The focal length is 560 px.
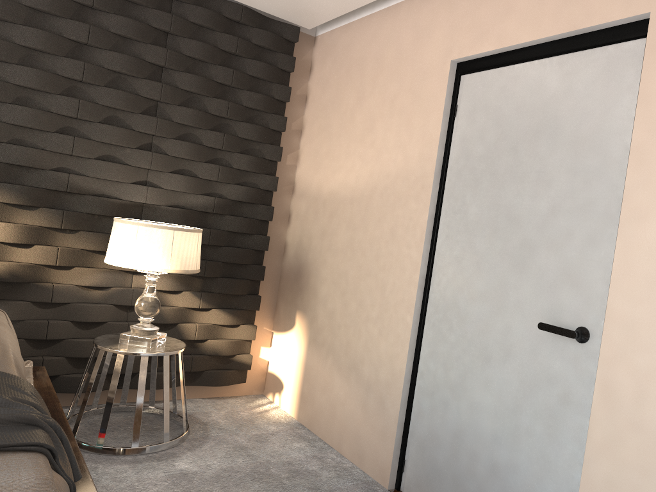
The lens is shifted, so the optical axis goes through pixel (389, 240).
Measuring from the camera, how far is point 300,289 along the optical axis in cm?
364

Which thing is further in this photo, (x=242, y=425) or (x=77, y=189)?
(x=242, y=425)

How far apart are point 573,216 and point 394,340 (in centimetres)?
113

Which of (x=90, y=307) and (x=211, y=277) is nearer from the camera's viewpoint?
(x=90, y=307)

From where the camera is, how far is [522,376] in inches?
87.6

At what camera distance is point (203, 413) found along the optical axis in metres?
3.38

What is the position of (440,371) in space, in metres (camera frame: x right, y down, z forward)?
(0.23, 0.61, 2.60)

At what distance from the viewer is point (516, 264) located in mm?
2311

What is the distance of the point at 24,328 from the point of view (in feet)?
9.70

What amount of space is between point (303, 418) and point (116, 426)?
103cm

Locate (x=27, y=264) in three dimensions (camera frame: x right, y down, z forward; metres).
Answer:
(-1.88, 0.13, 2.93)

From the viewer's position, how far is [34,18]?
2866mm

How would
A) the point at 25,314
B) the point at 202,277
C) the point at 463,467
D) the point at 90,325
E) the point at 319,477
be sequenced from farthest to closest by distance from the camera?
the point at 202,277 > the point at 90,325 > the point at 25,314 > the point at 319,477 > the point at 463,467

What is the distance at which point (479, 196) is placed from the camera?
252cm

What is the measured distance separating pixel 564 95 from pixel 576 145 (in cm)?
22

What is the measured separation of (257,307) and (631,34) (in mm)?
2715

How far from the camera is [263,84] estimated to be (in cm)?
364

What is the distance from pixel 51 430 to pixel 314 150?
98.0 inches

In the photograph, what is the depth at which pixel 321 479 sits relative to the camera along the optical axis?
2730 mm

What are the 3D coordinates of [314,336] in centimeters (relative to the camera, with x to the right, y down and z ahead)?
(-46, 59, 344)

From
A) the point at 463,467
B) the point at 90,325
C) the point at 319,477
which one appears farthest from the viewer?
the point at 90,325

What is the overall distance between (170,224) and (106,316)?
64cm
